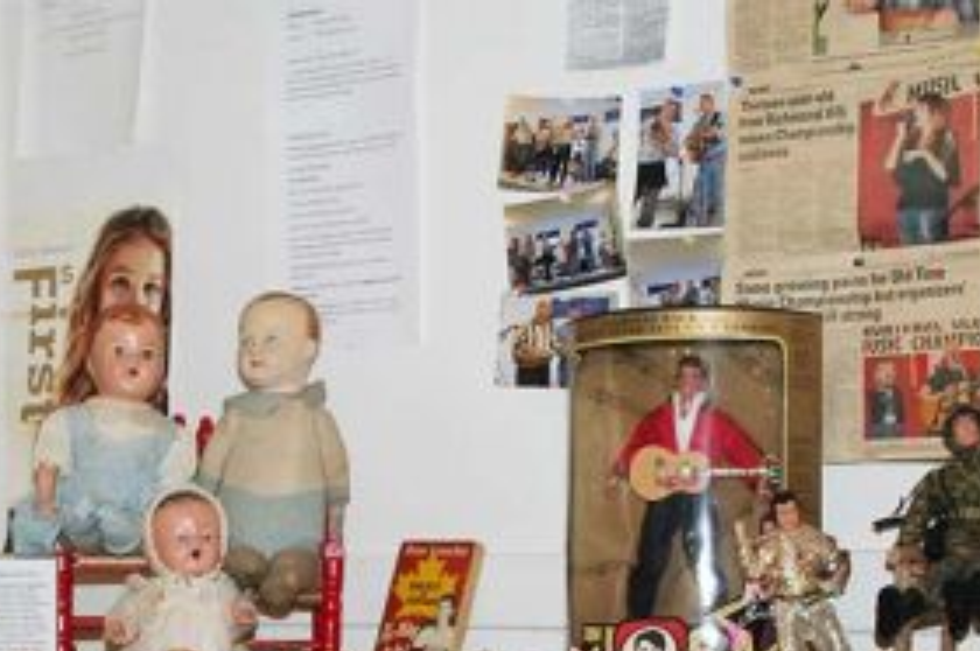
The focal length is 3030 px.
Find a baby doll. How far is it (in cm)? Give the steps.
Pixel: (278, 456)
Opposite edges: (278, 292), (278, 614)
Apparent span = 614 - 292 = 322 px
True span: about 30.6 cm
Distance from the camera = focal length * true span / apparent span = 3030 * 30.6 / 322 = 287.9 cm
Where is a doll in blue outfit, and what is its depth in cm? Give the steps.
Pixel: (106, 446)
Opposite edges: (71, 544), (152, 313)
Apparent span = sqrt((152 - 71)^2 + (544 - 313)^2) = 245 px
True span: about 23.9 cm
Distance from the camera = focal length * true span / apparent span = 3030 * 23.9 / 245 = 295.6 cm
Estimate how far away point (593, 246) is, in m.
2.962
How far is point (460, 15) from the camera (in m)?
3.063
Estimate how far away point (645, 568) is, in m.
2.545
